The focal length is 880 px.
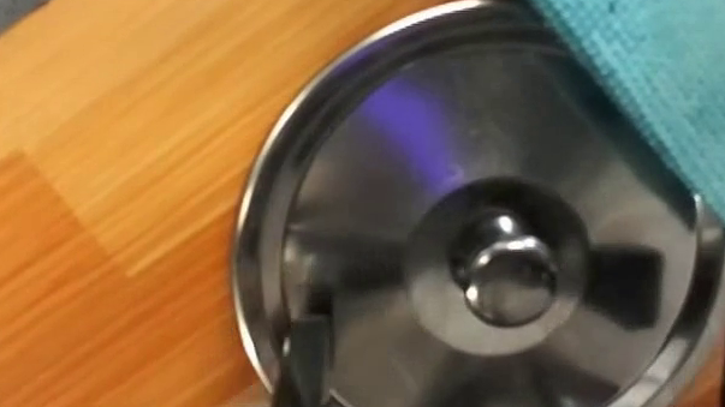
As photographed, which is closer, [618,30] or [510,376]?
[618,30]

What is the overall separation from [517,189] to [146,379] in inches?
3.14

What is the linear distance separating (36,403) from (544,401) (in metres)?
0.099

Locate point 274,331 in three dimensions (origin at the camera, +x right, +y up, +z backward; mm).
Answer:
(-17, -25, -167)

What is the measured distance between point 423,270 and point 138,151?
57 mm

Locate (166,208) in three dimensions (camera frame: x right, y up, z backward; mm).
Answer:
(-36, -1, -162)

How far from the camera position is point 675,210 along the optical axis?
0.551 ft

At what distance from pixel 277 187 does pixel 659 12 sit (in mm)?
73

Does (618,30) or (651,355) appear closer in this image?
(618,30)

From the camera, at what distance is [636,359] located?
0.175 meters

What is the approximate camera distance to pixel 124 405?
17.0 centimetres

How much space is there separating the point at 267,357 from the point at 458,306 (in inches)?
1.50

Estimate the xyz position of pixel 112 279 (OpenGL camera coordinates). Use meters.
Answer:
(-0.046, -0.014, -0.164)

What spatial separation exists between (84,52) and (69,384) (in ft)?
0.205

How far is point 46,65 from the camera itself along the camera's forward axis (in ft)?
0.509

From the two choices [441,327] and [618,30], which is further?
[441,327]

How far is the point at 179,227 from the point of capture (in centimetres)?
16.3

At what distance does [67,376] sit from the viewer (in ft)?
0.549

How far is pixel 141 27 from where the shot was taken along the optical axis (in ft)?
0.510

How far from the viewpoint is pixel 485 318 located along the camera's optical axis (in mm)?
171

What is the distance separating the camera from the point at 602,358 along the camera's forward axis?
0.174 metres
